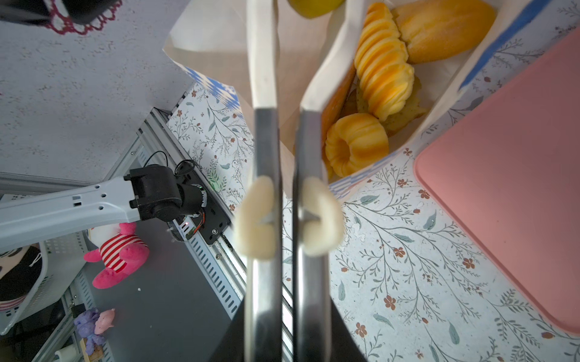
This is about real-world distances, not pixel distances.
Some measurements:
Please estimate how far pixel (164, 168) lies from pixel (88, 146).
35.5 centimeters.
please estimate depth for pixel (78, 48)
41.0 centimeters.
Compared to pixel (125, 220), how much farther from the lens is pixel (116, 275)?
13.3 centimeters.
Which lies at the greater depth: pixel (88, 146) or pixel (164, 168)?
Pixel (88, 146).
